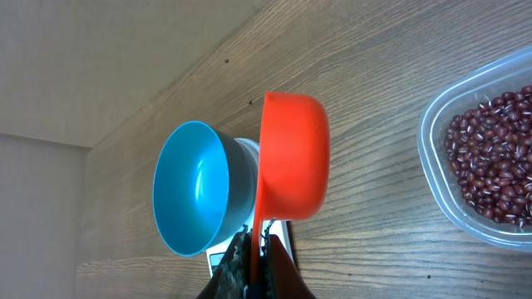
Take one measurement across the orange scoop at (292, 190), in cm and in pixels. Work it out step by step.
Actual size ≈ 2.4 cm
Endpoints: (257, 188), (324, 193)
Apparent size = √((324 - 257)² + (193 - 188)²) = 67 px
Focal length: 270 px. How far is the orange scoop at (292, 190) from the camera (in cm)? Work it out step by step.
Distance from the camera = focal length × actual size / apparent size = 270 × 2.4 / 67 = 9.7 cm
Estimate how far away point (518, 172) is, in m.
0.181
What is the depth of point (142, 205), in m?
0.625
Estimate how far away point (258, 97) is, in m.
0.425
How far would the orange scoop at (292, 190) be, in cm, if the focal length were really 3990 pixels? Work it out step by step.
Distance from the camera = focal length × actual size / apparent size = 3990 × 2.4 / 67 = 142.9 cm
